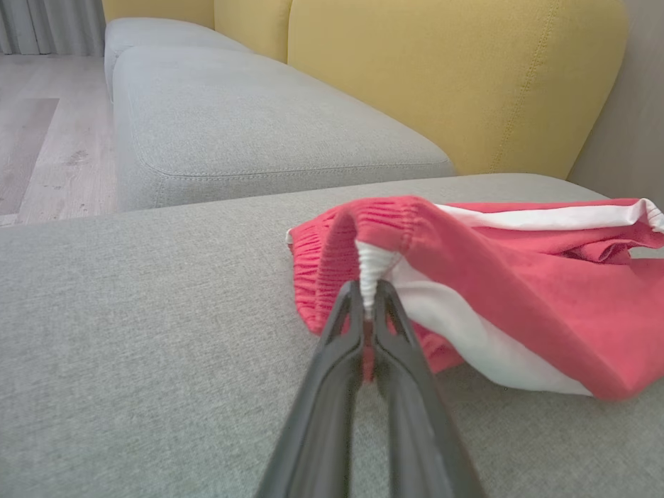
| larger camera distance the point at (178, 112) or the point at (636, 423) | point at (178, 112) |
| depth at the point at (657, 398) (centimeters) | 18.0 |
| lens-to-point at (100, 289) distance (centimeters) | 20.1 |
| closer to camera (the point at (140, 422) vs the point at (67, 312)) | point at (140, 422) |
